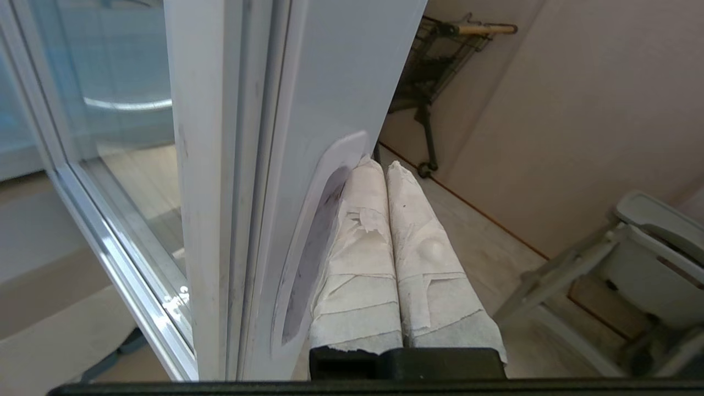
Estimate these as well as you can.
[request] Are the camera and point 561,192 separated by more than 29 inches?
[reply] Yep
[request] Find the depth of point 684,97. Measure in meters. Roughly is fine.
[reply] 1.25 meters
